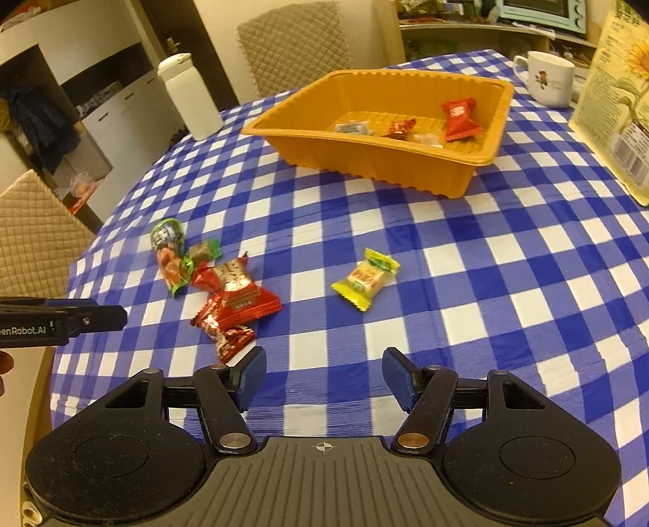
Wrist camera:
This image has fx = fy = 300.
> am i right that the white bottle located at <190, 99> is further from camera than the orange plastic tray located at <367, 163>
Yes
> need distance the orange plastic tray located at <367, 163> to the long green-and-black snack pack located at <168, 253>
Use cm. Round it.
22 cm
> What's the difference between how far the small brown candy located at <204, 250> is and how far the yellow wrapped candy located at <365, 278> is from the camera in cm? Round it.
7 cm
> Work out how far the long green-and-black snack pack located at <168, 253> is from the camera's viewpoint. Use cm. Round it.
28 cm
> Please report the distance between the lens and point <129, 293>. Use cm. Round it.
31 cm
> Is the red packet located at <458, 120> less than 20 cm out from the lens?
No
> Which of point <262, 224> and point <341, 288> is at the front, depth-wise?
Point <341, 288>
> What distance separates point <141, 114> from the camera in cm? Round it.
204 cm
